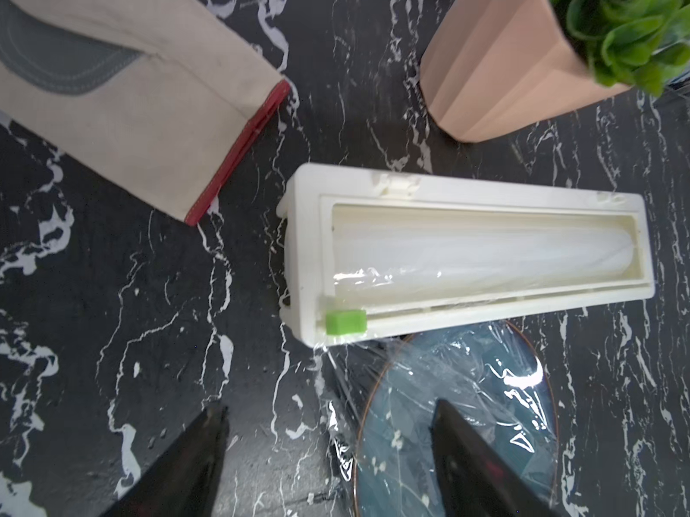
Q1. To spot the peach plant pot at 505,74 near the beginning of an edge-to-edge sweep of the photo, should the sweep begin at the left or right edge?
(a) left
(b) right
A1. b

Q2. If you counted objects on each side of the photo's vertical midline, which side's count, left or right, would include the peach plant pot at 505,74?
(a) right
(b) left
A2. a

